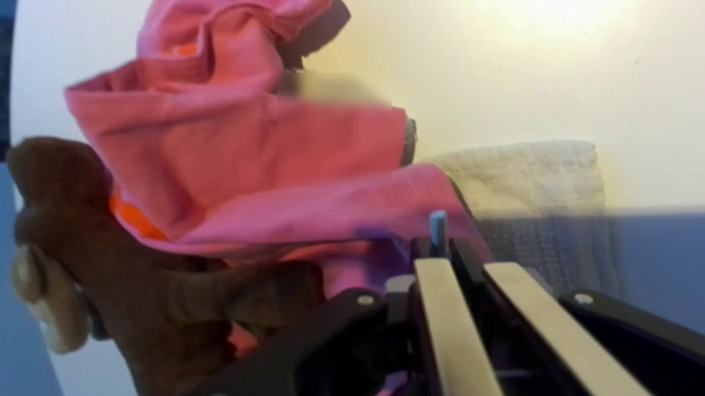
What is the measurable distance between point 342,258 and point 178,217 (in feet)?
0.257

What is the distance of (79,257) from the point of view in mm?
232

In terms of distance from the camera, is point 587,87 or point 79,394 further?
point 79,394

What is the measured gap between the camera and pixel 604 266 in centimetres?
22.0

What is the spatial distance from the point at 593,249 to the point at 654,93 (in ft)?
0.244

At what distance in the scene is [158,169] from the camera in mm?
204

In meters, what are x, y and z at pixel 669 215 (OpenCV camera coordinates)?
(0.144, 0.008, 0.207)

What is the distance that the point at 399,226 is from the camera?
0.610 feet

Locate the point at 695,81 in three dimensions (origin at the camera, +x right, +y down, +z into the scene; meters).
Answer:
(0.143, -0.049, 0.191)

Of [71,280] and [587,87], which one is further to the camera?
[71,280]

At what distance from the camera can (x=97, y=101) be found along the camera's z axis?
0.188 metres

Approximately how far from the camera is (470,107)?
228 mm

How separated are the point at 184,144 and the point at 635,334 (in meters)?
0.178

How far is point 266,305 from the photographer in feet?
0.697

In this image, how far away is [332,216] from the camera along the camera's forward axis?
0.189 meters

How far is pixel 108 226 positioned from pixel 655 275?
0.267m

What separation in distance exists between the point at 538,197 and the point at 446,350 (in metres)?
0.152

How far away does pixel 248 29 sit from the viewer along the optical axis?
0.689 feet

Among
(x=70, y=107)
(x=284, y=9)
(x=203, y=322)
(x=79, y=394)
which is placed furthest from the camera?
(x=79, y=394)

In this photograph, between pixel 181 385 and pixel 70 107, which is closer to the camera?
pixel 70 107

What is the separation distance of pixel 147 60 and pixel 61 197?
8.9 centimetres

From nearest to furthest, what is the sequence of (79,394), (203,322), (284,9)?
(284,9)
(203,322)
(79,394)

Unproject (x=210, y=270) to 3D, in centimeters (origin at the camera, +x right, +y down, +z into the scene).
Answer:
(-7.1, 3.6, 22.9)
